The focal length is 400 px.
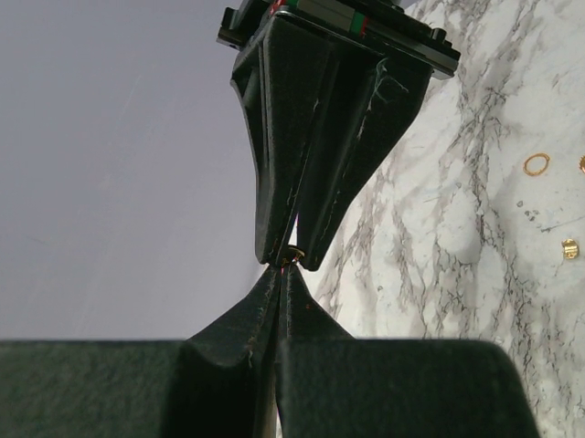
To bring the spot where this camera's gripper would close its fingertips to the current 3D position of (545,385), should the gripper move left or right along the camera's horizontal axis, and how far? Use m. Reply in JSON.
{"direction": "right", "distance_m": 0.180}

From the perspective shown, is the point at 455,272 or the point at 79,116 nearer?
the point at 455,272

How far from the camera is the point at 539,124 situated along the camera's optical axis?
35.1cm

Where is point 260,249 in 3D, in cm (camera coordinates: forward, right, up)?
(14.2, -1.1, -1.1)

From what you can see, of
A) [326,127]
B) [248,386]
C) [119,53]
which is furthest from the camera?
[119,53]

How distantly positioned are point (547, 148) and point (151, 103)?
0.54m

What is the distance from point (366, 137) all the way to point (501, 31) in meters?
0.41

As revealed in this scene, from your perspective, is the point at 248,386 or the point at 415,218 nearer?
the point at 248,386

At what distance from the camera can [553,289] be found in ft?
0.94

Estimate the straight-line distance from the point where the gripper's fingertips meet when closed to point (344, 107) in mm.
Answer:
67

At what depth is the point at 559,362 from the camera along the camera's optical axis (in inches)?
10.46

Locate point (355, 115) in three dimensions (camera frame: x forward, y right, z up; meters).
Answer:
(0.142, 0.023, 0.037)

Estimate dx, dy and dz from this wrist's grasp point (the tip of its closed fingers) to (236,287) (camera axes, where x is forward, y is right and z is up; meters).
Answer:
(0.518, -0.091, -0.096)

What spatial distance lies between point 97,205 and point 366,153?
517 mm

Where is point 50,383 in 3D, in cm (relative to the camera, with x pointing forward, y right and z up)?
(3.2, -2.0, -1.3)

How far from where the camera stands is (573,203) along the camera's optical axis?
0.30 m

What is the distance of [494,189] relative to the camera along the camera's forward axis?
0.36 meters

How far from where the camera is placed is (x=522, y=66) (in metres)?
0.40

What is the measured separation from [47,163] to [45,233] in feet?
0.31

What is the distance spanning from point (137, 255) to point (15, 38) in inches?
12.86

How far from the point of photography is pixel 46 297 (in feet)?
1.71

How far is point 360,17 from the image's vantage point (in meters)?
0.14

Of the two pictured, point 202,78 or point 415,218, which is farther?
point 202,78

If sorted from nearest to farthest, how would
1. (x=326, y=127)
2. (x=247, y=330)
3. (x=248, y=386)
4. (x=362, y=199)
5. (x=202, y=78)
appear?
1. (x=248, y=386)
2. (x=247, y=330)
3. (x=326, y=127)
4. (x=362, y=199)
5. (x=202, y=78)

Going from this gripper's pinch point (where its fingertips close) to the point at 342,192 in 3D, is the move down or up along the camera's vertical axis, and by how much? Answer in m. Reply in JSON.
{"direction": "up", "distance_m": 0.030}

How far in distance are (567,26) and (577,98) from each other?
89 millimetres

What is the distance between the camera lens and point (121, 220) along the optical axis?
22.80 inches
